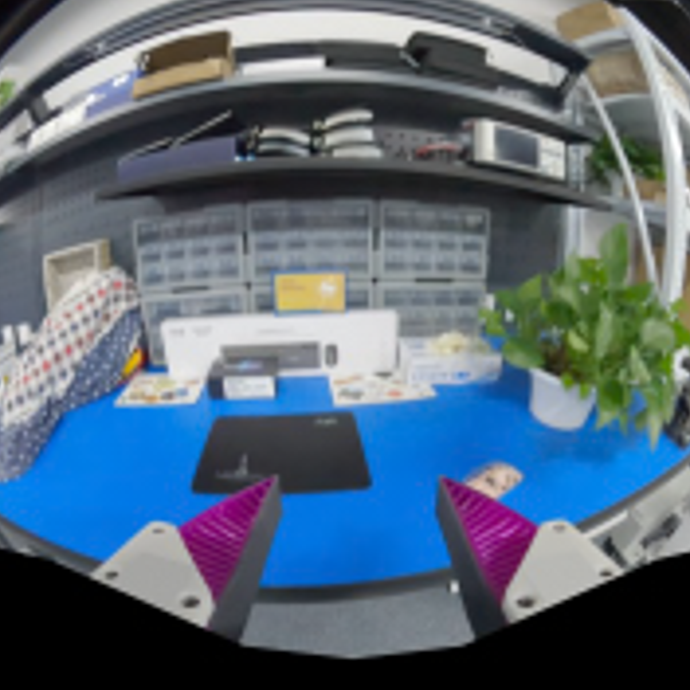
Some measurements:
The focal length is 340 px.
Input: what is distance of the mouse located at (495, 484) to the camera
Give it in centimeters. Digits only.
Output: 41.0
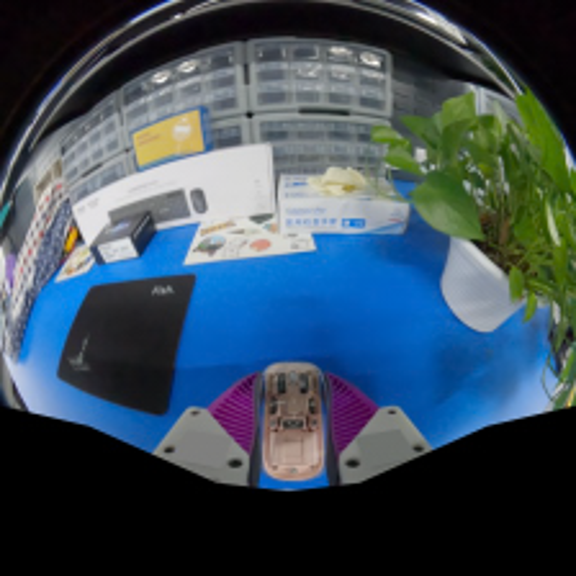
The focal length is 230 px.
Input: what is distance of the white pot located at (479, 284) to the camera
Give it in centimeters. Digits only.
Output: 17.9
